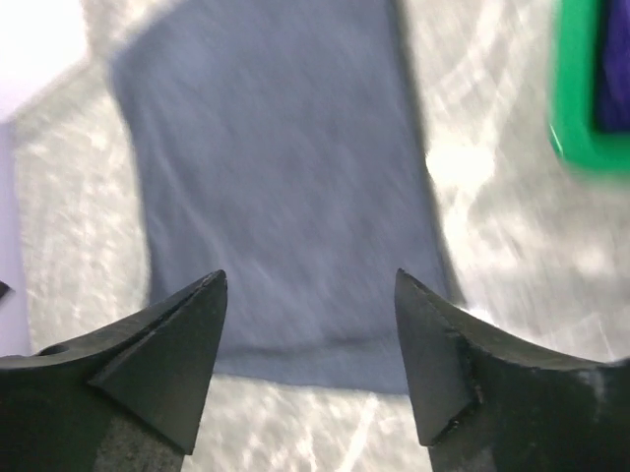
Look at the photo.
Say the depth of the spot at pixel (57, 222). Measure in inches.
21.0in
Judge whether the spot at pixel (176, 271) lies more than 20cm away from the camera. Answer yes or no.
yes
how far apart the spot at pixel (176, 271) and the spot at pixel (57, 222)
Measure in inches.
11.2in
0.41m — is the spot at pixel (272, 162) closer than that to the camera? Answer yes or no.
yes
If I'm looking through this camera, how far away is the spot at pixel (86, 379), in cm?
6.1cm
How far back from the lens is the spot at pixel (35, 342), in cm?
62.2cm
